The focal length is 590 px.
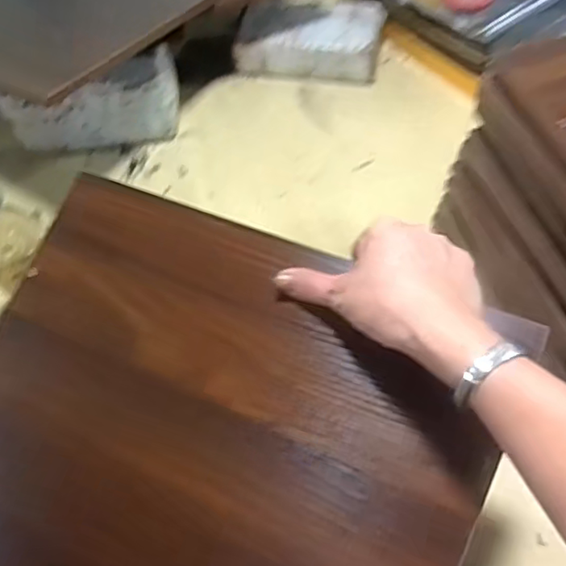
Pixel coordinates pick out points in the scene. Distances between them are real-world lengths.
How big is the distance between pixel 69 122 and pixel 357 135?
0.381 metres

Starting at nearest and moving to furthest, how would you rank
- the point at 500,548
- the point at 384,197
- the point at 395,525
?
the point at 395,525
the point at 500,548
the point at 384,197

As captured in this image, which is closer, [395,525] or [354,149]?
[395,525]

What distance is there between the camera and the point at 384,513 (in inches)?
13.82

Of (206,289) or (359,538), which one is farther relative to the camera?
(206,289)

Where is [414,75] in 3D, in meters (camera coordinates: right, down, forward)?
(0.195, -0.304, 0.894)

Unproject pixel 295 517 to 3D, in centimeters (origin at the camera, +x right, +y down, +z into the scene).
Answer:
(0.8, 15.0, 36.6)

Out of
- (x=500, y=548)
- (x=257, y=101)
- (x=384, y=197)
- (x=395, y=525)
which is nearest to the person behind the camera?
(x=395, y=525)

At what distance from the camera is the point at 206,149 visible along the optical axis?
2.707ft

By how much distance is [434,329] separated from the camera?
0.321 meters

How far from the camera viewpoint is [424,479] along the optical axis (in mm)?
353

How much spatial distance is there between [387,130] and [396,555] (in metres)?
0.613

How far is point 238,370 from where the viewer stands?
411 millimetres

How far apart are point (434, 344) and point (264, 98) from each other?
641mm

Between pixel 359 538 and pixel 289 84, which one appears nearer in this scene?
pixel 359 538

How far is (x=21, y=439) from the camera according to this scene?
1.448 feet

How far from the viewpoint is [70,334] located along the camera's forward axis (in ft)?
1.489

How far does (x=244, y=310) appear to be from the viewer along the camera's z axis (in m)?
0.419

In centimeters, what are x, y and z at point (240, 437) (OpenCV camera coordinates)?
(-2.9, 10.6, 39.7)

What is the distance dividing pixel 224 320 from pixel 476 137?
0.308m

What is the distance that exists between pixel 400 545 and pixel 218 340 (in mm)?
183

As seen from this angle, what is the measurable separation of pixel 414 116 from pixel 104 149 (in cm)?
42.8

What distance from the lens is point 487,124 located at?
53.8 centimetres
